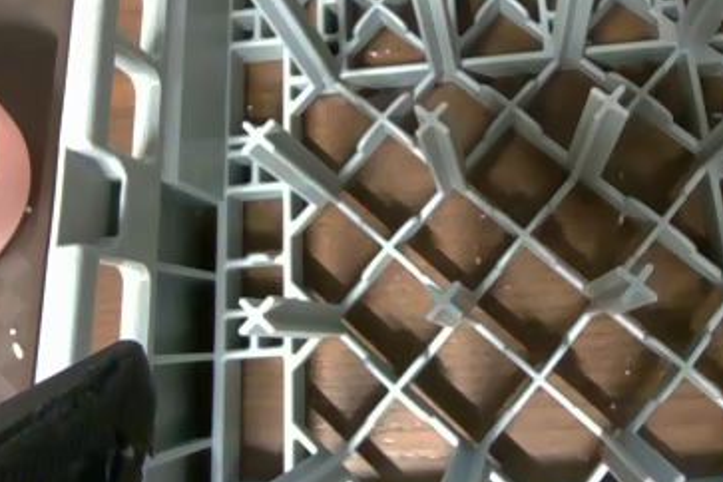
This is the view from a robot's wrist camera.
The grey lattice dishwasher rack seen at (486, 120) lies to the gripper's right.
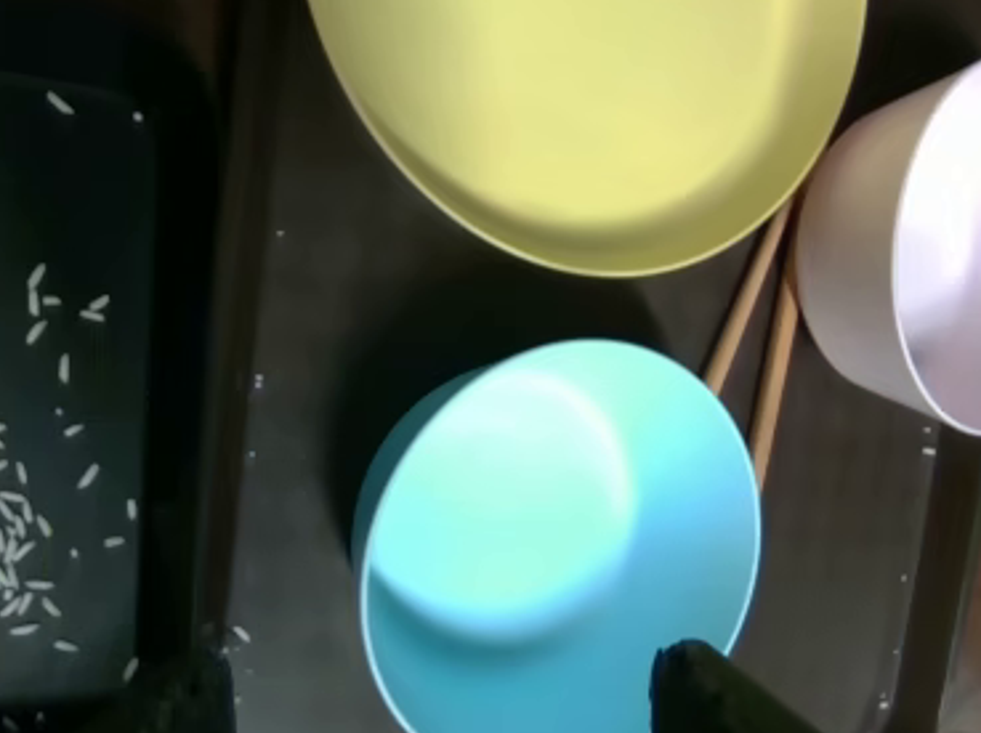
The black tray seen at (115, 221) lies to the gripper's left.
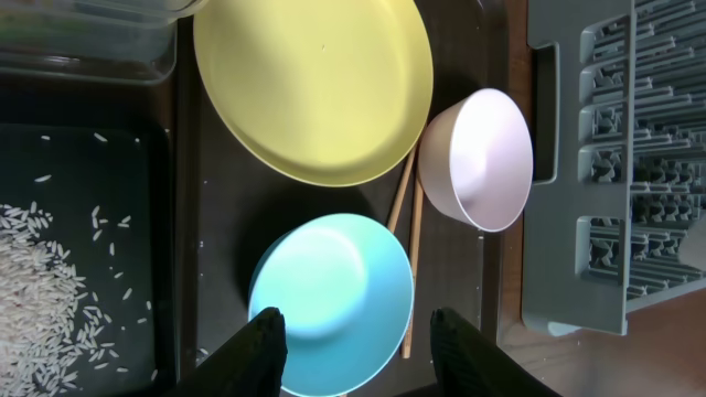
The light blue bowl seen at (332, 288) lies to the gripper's left.
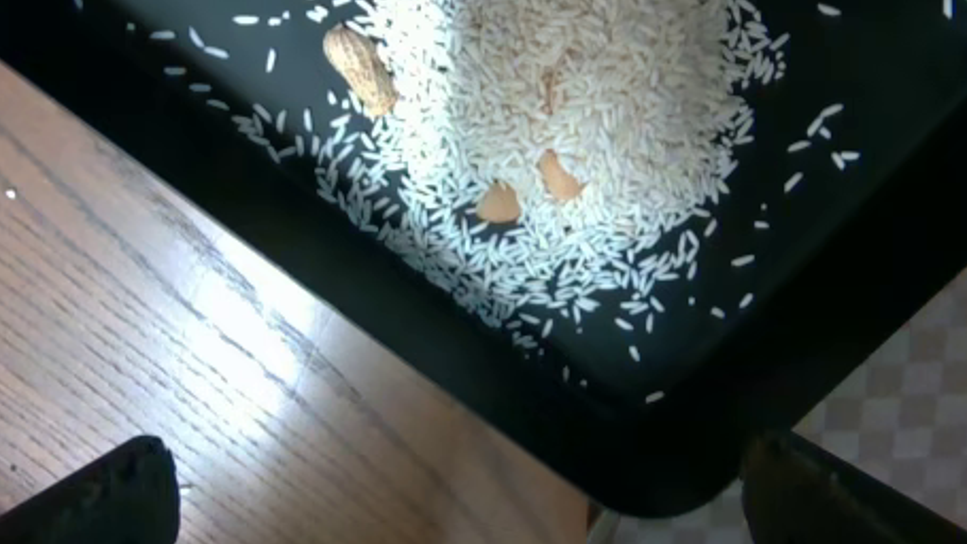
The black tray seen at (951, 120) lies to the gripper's right.
